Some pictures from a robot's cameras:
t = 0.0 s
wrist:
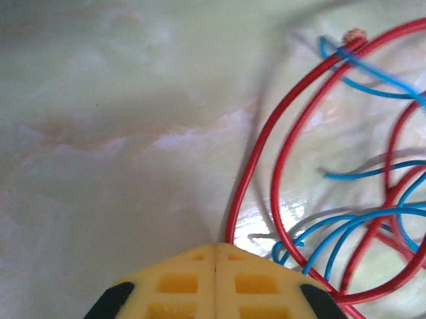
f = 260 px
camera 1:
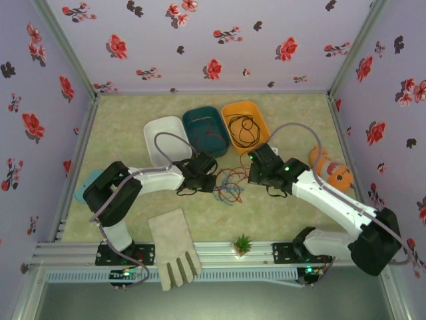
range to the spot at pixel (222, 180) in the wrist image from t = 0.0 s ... 94 mm
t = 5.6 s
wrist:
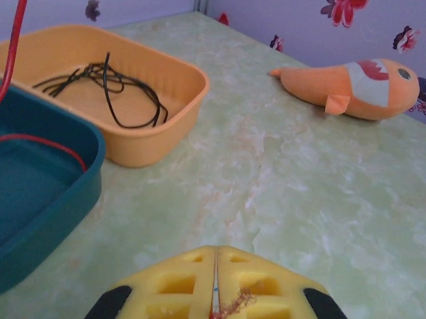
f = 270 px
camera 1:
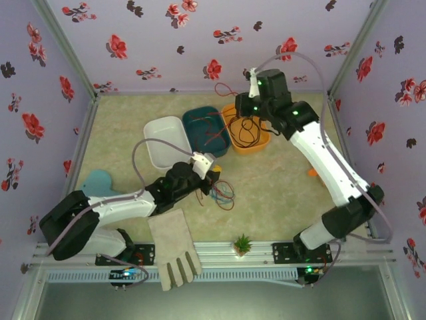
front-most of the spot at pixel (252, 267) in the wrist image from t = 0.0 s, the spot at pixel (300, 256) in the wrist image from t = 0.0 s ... the spot at pixel (252, 267) in the wrist image from t = 0.0 s
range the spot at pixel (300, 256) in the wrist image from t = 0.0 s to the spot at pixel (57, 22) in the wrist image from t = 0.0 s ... 115 mm
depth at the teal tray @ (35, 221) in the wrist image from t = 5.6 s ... 174 mm
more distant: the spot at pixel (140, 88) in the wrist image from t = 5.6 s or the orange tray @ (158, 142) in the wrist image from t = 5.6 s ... the spot at pixel (140, 88) in the wrist image from t = 5.6 s
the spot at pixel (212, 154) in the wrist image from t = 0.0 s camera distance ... 92 mm
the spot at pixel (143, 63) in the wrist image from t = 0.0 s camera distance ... 84 mm
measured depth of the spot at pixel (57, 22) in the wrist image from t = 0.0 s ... 77 mm
